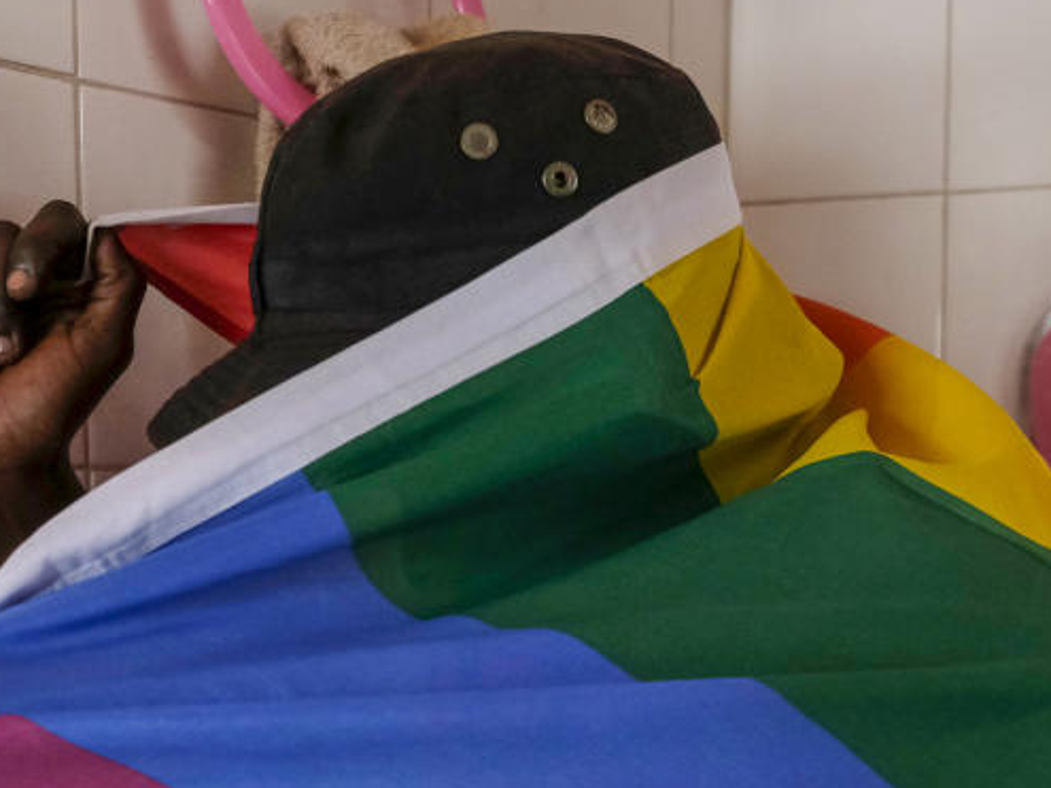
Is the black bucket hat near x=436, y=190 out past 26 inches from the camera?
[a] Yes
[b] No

[a] Yes

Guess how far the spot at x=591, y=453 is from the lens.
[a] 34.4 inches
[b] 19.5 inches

[a] 34.4 inches

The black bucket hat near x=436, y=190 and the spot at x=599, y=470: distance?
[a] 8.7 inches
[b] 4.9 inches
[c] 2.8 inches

[b] 4.9 inches

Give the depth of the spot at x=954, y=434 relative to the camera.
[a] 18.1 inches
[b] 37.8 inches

[b] 37.8 inches

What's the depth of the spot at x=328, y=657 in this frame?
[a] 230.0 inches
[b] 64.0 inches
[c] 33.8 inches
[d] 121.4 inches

[c] 33.8 inches

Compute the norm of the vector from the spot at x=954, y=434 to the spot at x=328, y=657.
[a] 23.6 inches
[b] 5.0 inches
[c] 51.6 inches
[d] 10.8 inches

[d] 10.8 inches

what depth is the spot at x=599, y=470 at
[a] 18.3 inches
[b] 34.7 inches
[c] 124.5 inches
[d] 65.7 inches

[b] 34.7 inches

